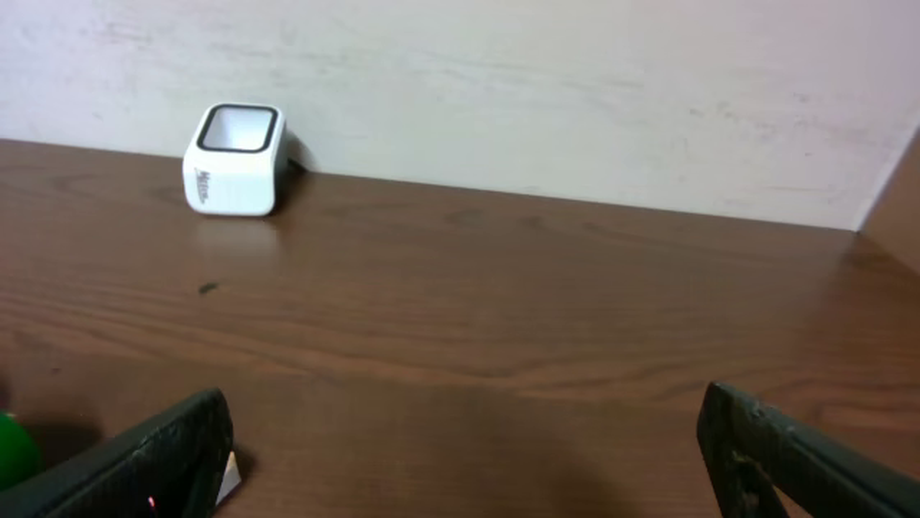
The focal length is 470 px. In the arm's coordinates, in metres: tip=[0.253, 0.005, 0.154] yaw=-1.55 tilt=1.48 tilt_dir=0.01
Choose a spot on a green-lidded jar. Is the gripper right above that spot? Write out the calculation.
Green-lidded jar: pixel (26, 455)
Spot straight below the gripper: below the picture
Offset right in the picture ≈ -0.189 m
Offset up in the picture ≈ 0.074 m
Picture right, in the arm's axes = (cos(yaw), sin(yaw)) = (cos(-1.55), sin(-1.55)) = (0.021, -1.000)
Picture up, in the arm's axes = (-sin(yaw), cos(yaw)) = (1.000, 0.021)
Move = offset right × picture right + offset up × picture up = -0.189 × (0.021, -1.000) + 0.074 × (1.000, 0.021) = (0.070, 0.191) m
Goal = tip + move = (0.253, 0.005) + (0.070, 0.191) = (0.323, 0.196) m
Length of the move = √(0.070² + 0.191²) = 0.203 m
Lined up (within 0.02 m)? 0.203 ≥ 0.02, so no
